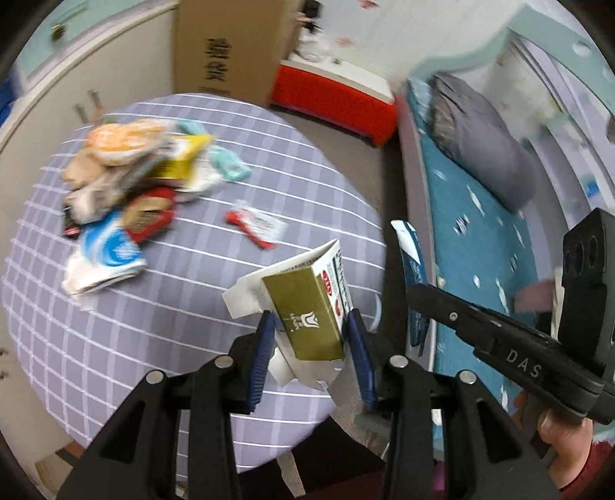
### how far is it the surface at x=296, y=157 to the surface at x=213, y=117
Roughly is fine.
154 mm

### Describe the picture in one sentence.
A black gripper is over a table with a grey checked cloth, holding an opened package above it, with a pile of colourful packets to the left and a teal bed-like surface with a grey cushion to the right.

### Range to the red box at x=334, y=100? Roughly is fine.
1148 mm

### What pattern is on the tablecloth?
The tablecloth has a grey and white checked pattern.

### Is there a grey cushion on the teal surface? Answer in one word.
Yes

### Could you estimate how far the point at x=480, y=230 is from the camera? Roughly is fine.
913 mm

